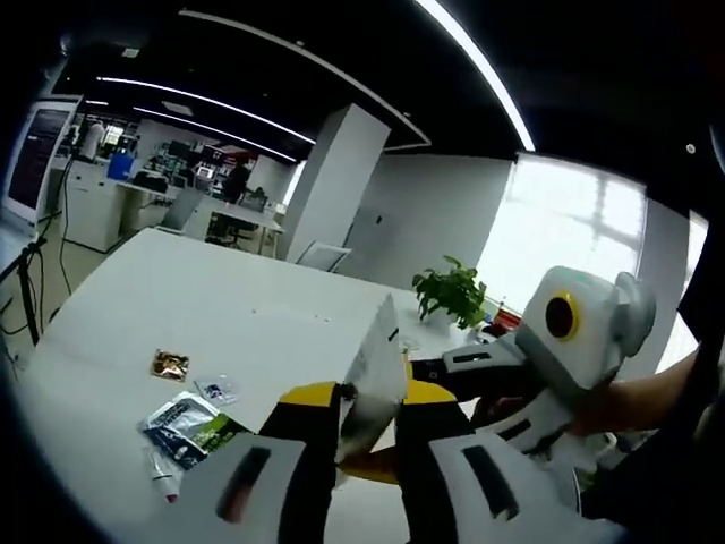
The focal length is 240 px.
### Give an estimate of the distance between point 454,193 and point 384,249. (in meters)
1.333 meters

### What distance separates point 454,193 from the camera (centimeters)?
290.8 centimeters

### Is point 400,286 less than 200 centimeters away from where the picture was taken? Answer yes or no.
No

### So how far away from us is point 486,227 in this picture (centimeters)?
251.0 centimeters

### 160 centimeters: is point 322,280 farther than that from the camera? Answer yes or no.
No

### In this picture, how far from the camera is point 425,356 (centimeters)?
73.4 centimeters

